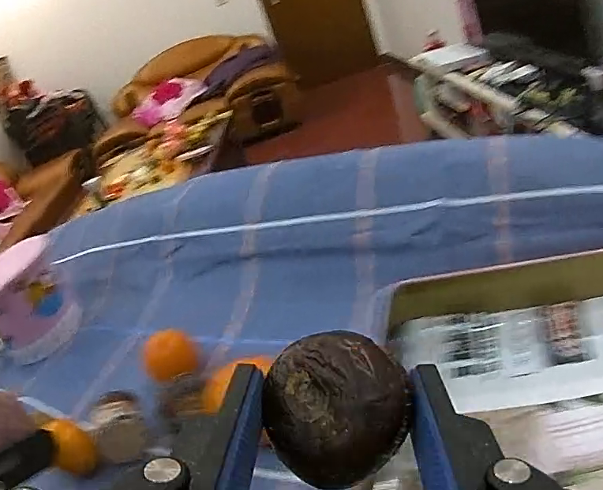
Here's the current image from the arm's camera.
Question: distance camera the point at <334, 473>
I need it in centimetres.
Answer: 10 cm

Question: I'd like the distance from the camera to the point at <24, 14>. I need it in centimetres.
Answer: 360 cm

Question: How much deeper does the point at <117, 61> sit in the image than the point at <546, 465> in centimetres?
Answer: 376 cm

Question: From the camera, how far is the point at <148, 216> in centimetres?
Answer: 43 cm

Question: Check: the point at <367, 44> nearer than 700 cm to camera? Reply YES or NO.
Answer: YES

